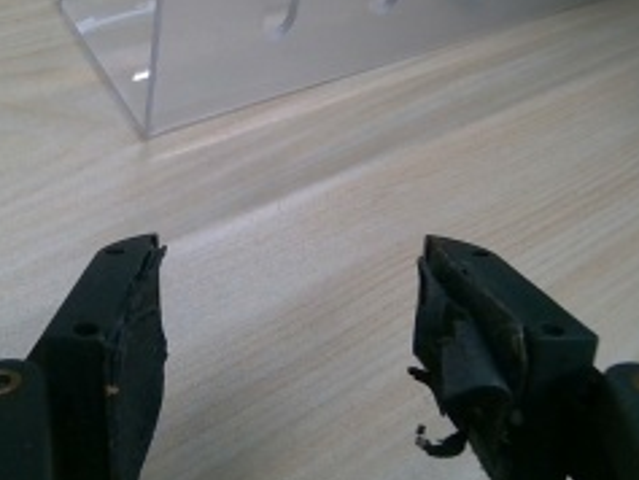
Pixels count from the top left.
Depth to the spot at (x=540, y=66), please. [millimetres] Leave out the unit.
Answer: 245
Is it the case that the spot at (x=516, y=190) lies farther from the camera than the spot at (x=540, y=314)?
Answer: Yes.
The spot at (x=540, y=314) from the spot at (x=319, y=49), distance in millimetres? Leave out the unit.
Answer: 128
